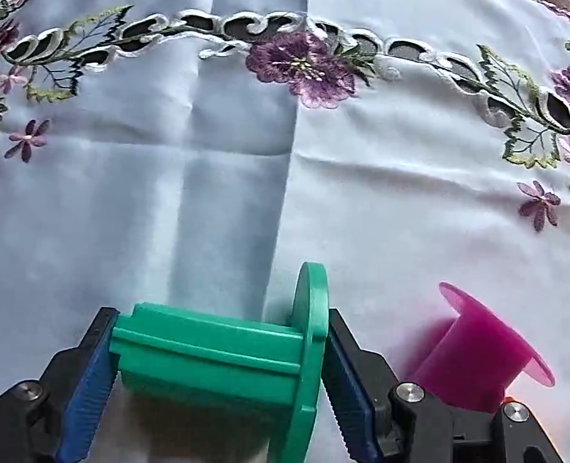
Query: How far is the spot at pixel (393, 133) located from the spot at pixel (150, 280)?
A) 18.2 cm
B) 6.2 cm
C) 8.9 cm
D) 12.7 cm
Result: D
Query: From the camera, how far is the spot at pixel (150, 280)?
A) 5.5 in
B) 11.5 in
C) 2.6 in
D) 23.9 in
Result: A
